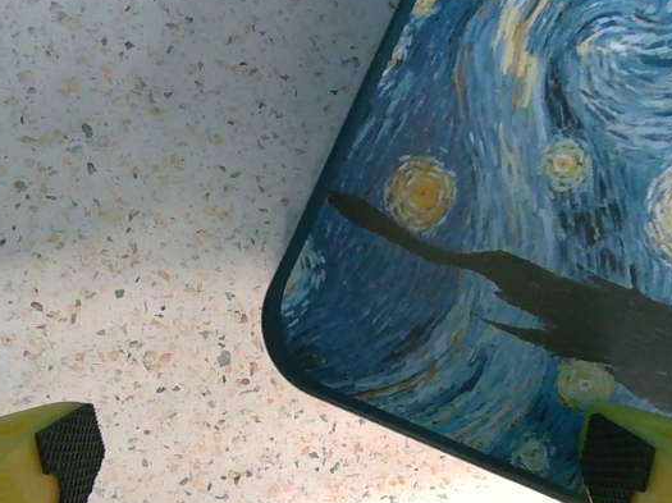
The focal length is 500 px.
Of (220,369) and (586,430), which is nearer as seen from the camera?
(586,430)

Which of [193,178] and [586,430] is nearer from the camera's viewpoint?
[586,430]

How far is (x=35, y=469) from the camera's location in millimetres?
75

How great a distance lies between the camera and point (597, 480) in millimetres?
88

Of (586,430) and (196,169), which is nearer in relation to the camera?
(586,430)

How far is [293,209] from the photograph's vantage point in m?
0.16

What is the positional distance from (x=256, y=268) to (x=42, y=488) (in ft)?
0.30

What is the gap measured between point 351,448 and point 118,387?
78 millimetres

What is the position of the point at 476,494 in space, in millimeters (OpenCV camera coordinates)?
(48, 82, 169)

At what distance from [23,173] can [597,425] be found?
0.546ft

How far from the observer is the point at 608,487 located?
8.5 centimetres

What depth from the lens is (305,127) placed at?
0.16 metres

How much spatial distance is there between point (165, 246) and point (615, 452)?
5.10 inches

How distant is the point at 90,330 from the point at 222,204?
5.8 cm

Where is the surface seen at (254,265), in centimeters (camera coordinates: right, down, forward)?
(-2.6, 0.5, 16.0)

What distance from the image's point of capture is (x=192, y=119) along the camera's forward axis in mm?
157

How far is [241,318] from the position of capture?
0.525 feet

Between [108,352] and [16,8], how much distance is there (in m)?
0.11

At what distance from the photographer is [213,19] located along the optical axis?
0.16 metres

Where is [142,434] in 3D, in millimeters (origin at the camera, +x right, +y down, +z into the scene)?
(-62, 59, 158)

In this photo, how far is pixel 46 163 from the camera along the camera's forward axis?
15.3 cm
